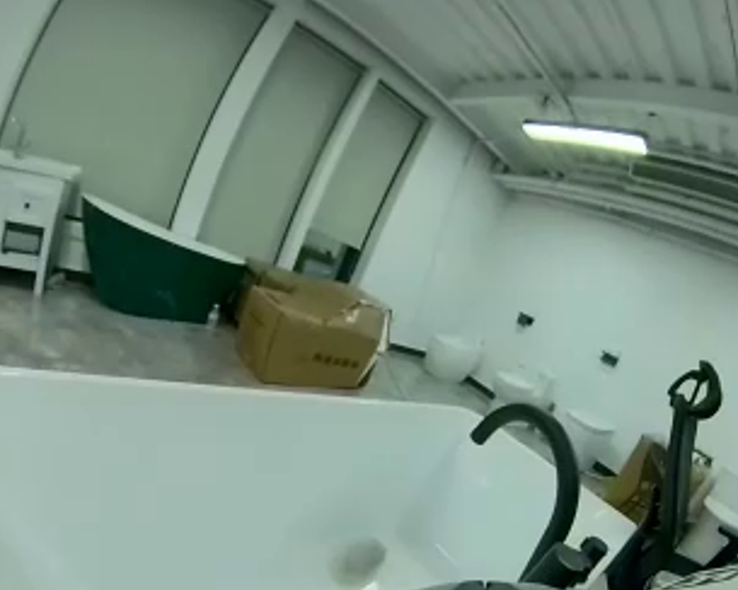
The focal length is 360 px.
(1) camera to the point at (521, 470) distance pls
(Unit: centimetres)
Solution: 100.2 centimetres, roughly.
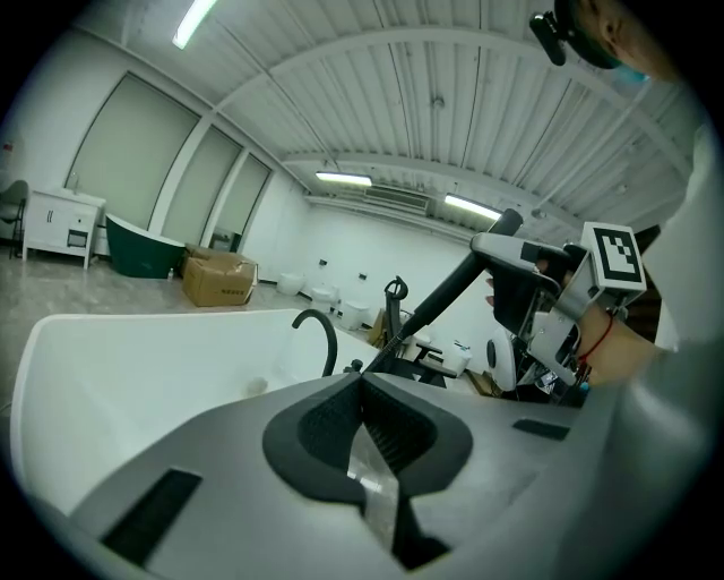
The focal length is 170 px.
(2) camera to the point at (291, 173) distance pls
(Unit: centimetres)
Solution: 336.7 centimetres, roughly.
